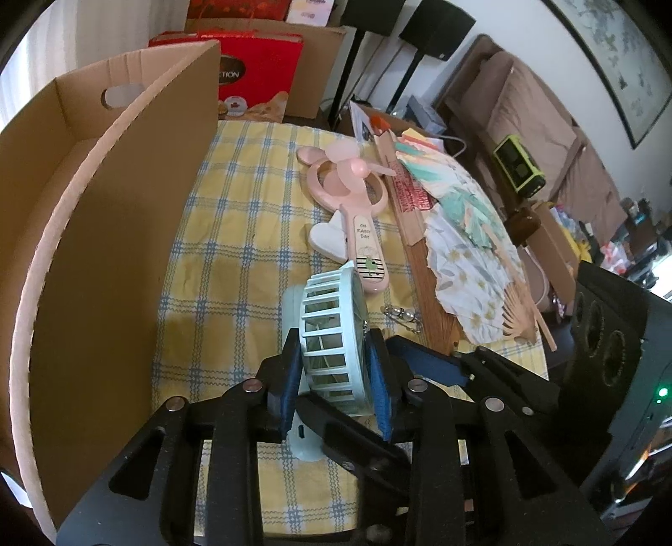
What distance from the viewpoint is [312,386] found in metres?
0.11

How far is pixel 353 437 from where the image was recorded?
8.1 centimetres

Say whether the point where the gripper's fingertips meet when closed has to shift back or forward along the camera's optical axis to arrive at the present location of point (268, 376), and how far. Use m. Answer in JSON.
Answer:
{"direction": "back", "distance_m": 0.045}

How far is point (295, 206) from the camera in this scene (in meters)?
0.22

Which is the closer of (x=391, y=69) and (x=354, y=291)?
(x=354, y=291)

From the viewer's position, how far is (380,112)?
24.77 inches

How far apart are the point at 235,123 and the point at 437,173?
24.7cm

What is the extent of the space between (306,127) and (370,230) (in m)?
0.17

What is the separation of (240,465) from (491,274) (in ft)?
0.89

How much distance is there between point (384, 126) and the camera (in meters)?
0.61

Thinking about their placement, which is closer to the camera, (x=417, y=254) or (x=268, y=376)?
(x=268, y=376)

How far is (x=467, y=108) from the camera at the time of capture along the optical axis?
0.76 metres

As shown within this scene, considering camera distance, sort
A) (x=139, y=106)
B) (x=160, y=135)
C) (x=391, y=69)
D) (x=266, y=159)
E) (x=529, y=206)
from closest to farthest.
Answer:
(x=139, y=106) → (x=160, y=135) → (x=266, y=159) → (x=529, y=206) → (x=391, y=69)

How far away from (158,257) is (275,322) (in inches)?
3.64

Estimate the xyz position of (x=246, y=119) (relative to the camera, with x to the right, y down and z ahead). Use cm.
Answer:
(-19.7, -34.1, 49.1)

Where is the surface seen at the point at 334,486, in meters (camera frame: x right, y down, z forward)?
(0.001, 0.140, 0.125)

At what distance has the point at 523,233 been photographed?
0.48 meters

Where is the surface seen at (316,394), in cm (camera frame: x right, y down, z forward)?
(-0.7, 5.3, 10.1)

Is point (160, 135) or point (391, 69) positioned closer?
point (160, 135)

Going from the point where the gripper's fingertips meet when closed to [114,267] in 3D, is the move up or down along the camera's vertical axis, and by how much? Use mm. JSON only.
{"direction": "up", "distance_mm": 36}

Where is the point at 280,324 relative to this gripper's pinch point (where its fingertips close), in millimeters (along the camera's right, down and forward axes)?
(-36, 2, 41)

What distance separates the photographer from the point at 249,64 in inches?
14.52

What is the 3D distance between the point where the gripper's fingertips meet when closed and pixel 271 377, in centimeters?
5.1

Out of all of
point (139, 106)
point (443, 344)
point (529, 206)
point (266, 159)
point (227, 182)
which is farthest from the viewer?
point (529, 206)

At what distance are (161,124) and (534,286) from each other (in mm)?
927

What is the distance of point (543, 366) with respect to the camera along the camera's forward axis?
0.24 meters

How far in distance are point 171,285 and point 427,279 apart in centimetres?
20.2
